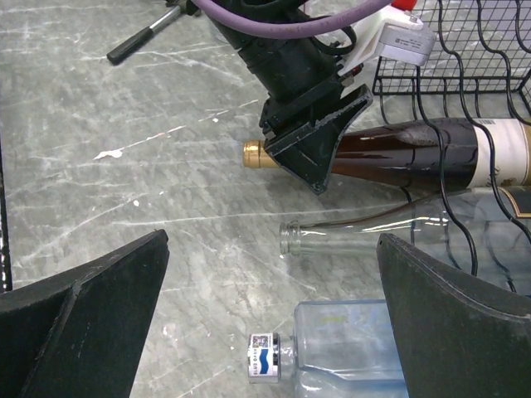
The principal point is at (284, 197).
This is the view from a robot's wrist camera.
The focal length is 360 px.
Find x, y, z, in cm, such that the bottle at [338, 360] is at the fingertip point plus (x, y, z) along the camera axes x right, y down, z forward. -> (4.1, 8.9, 8.8)
